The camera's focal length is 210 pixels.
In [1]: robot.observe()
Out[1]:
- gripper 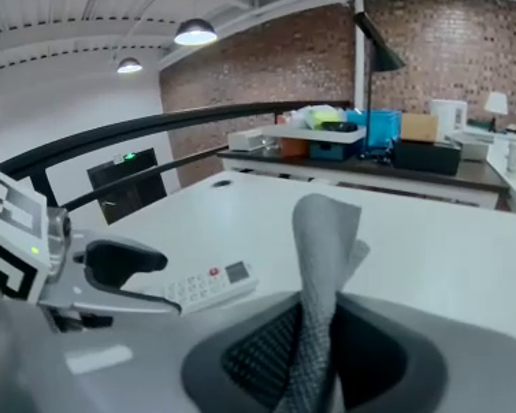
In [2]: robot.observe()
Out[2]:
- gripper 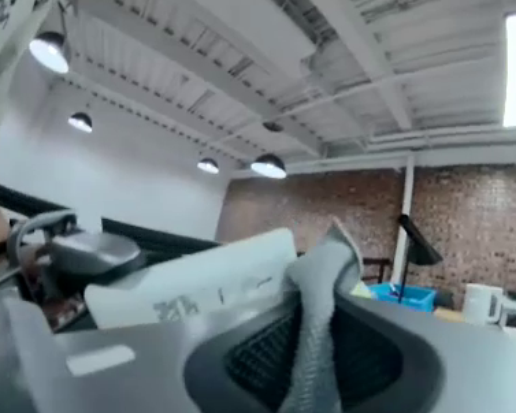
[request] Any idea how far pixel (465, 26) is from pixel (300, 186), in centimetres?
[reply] 347.2 cm
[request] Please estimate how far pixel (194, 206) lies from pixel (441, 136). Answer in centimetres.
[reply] 567.9 cm
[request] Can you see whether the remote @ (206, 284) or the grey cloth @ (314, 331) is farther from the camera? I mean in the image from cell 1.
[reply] the remote
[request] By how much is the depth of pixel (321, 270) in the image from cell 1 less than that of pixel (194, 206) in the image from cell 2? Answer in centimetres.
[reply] 571.2 cm
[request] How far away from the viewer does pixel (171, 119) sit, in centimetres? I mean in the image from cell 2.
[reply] 378.8 cm
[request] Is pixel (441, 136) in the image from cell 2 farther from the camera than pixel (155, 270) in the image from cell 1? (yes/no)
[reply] yes
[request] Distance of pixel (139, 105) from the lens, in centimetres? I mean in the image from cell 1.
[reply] 475.1 cm
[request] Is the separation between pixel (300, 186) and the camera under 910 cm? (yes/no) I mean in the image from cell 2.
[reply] yes
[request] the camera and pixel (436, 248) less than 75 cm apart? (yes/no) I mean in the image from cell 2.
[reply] no
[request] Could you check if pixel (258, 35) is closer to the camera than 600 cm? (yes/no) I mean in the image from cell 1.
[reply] yes
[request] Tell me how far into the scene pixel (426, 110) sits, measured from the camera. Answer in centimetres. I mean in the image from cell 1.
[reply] 162.9 cm
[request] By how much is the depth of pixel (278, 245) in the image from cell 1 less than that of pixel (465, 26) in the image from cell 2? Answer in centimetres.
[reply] 38.2 cm
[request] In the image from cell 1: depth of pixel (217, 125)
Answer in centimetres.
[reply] 410.8 cm
